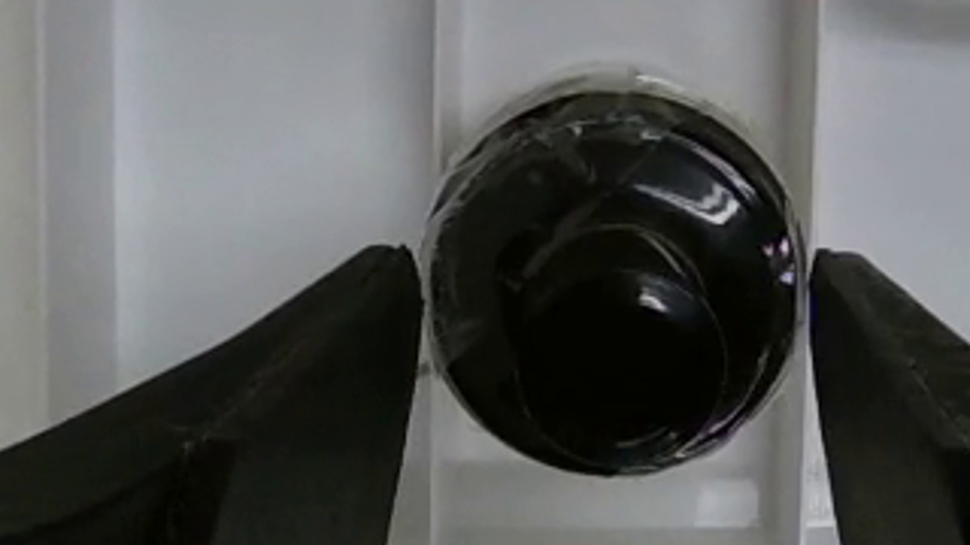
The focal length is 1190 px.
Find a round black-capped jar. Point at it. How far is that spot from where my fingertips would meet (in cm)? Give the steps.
Where the fingertips would meet: pixel (610, 273), depth ≈ 14.9 cm
Round black-capped jar: pixel (610, 234), depth ≈ 13.3 cm
Ahead = object depth - fingertip depth = 13.3 - 14.9 = -1.6 cm
Right of the fingertips ≈ 0.1 cm
Down from the fingertips ≈ -0.6 cm
Straight-line distance = √(ahead² + right² + down²) = √((-1.6)² + 0.1² + (-0.6)²) = 1.7 cm
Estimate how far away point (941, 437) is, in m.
0.09
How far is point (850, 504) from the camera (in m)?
0.12
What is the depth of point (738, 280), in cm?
13.7
